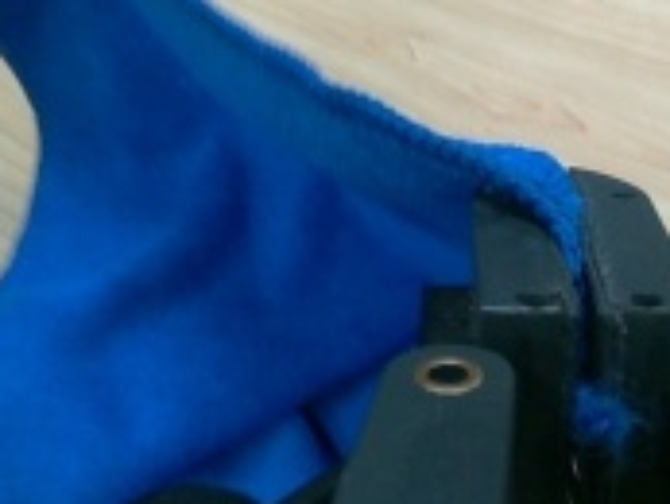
Relative to the camera, the surface at x=505, y=13 is deeper than the surface at x=44, y=335 by 6 inches.
The depth offset of the surface at x=586, y=145 relative to the surface at x=513, y=339 is 11 inches.
The direct distance between the surface at x=125, y=370 and the surface at x=555, y=215 works out to 8 inches.
The surface at x=555, y=215 lies at roughly 4 inches from the camera.
The surface at x=656, y=467 is at a depth of 3 inches.
